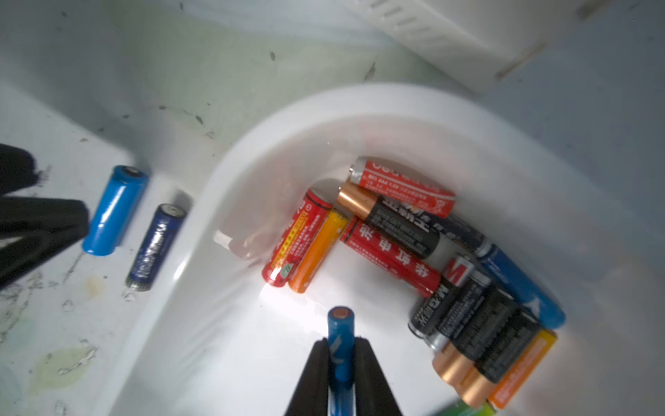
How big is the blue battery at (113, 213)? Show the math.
Actual span ~ 5.0 cm
Endpoints: (97, 255), (133, 167)
Apparent span = sqrt((133 - 97)**2 + (255 - 167)**2) = 95 px
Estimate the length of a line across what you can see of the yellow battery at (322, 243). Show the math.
Actual span ~ 4.4 cm
Endpoints: (294, 291), (341, 213)
Apparent span = sqrt((341 - 294)**2 + (291 - 213)**2) = 91 px
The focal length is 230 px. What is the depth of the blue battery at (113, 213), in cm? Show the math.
Distance from the camera = focal length * actual span / apparent span = 230 * 5.0 / 95 = 12.1 cm
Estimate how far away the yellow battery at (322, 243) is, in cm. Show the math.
Distance from the camera = focal length * actual span / apparent span = 230 * 4.4 / 91 = 11.1 cm
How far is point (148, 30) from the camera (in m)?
0.12
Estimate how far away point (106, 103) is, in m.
0.13
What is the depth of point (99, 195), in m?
0.14
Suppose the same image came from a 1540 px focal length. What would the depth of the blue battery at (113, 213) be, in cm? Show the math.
Distance from the camera = focal length * actual span / apparent span = 1540 * 5.0 / 95 = 81.1 cm
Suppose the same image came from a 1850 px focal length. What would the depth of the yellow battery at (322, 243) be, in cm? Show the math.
Distance from the camera = focal length * actual span / apparent span = 1850 * 4.4 / 91 = 89.5 cm
